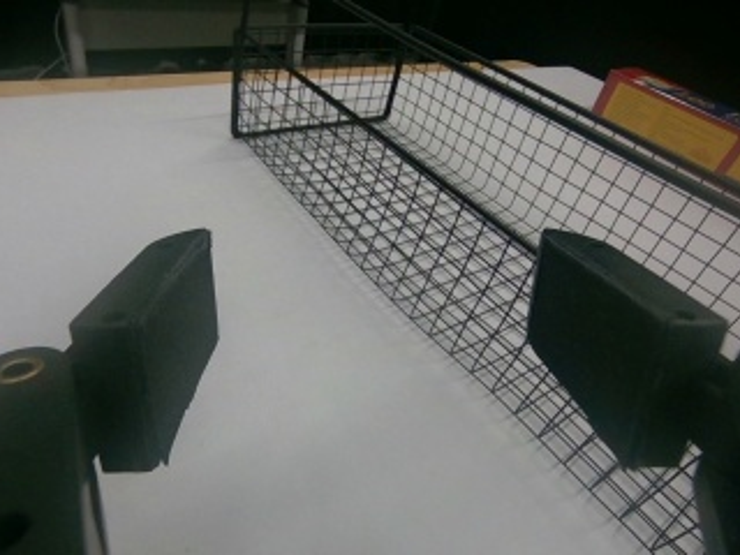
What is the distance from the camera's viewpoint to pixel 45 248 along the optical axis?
238 mm

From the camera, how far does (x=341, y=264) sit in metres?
0.28

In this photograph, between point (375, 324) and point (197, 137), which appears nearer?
point (375, 324)

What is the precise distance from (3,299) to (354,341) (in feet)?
0.51

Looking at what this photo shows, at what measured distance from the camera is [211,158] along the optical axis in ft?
1.12

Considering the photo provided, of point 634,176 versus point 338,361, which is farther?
point 634,176

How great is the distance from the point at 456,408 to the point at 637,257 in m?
0.21

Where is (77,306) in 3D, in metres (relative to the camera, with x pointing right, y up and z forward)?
(-0.130, -0.013, 0.215)

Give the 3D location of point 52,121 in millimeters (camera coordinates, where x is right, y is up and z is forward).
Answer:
(-219, 108, 332)

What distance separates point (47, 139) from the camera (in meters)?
0.31

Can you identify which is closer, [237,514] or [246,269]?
[237,514]

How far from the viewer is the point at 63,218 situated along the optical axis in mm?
259

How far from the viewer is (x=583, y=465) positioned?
21.1cm

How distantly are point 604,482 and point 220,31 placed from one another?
200.7cm

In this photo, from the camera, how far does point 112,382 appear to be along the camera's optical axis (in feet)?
0.23

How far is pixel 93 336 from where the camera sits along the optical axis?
0.07 metres

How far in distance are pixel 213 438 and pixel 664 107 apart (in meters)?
0.52
